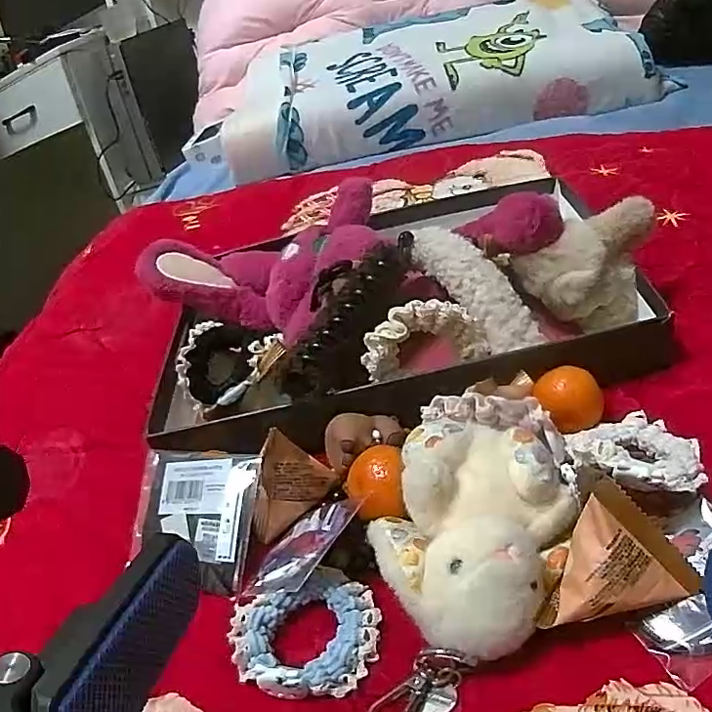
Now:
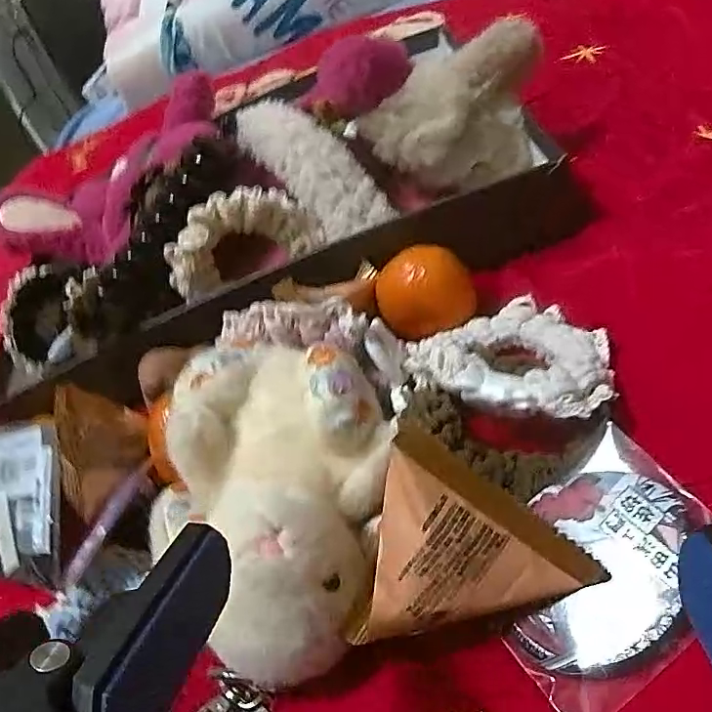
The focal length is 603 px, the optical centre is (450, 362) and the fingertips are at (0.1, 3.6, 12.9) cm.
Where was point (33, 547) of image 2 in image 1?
[215, 556]
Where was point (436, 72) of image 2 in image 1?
[582, 232]
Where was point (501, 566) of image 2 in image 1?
[646, 577]
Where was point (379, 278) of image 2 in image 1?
[536, 385]
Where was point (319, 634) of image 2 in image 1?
[525, 618]
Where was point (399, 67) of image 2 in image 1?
[557, 225]
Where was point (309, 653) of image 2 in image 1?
[517, 631]
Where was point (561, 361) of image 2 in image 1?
[676, 456]
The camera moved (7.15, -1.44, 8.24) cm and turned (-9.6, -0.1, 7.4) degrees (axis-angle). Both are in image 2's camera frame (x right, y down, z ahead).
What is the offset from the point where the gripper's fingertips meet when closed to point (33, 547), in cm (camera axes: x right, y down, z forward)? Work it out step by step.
Same point in image 1: (215, 556)
Lens distortion: too large to triangulate
Depth by eye ≈ 20.1 cm
Right of the camera ≈ -17.6 cm
Down from the camera ≈ 7.8 cm
Offset = (right, down, depth) − fingertips = (-17.6, 7.8, 20.1) − (0.1, 3.6, 12.9) = (-17.7, 4.2, 7.2) cm
Between the fingers? no
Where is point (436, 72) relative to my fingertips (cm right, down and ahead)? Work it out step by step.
Same point in image 1: (582, 232)
Lens distortion: significant, but it mostly cancels in the depth
With the camera's turn undone = (582, 232) rotated by (9.6, 0.1, -7.4) degrees = (565, 104)
Disparity in x = 565 − 436 = 129 px
Pixels from centre = 565 − 450 = 115 px
Depth = (focal length × move right − pixels from centre × move ahead) / disparity = (603 × 7.15 − 115 × 8.24) / 129 = (4311.45 − 947.6) / 129 = 3363.85 / 129 = 26.1 cm
Right of the camera ≈ -0.7 cm
Down from the camera ≈ -13.7 cm
Offset = (right, down, depth) − fingertips = (-0.7, -13.7, 26.1) − (0.1, 3.6, 12.9) = (-0.8, -17.3, 13.2) cm
Between the fingers? no
